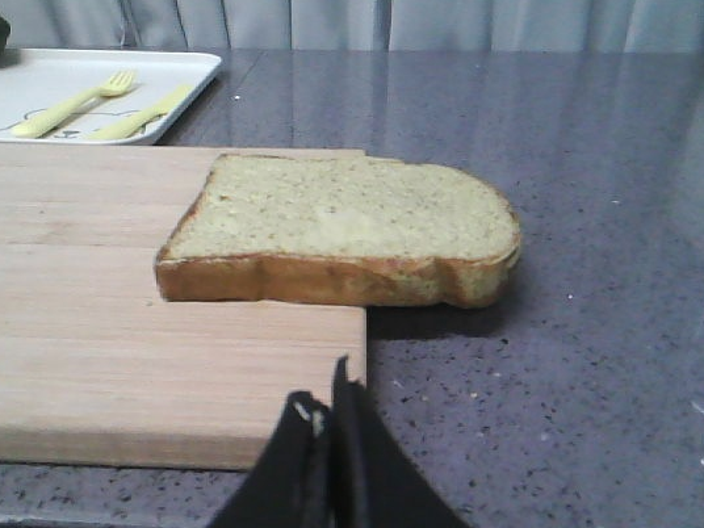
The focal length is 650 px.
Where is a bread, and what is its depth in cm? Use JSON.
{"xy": [339, 230], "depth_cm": 26.4}
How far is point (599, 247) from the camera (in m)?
0.321
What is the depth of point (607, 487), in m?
0.191
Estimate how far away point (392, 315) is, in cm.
27.1
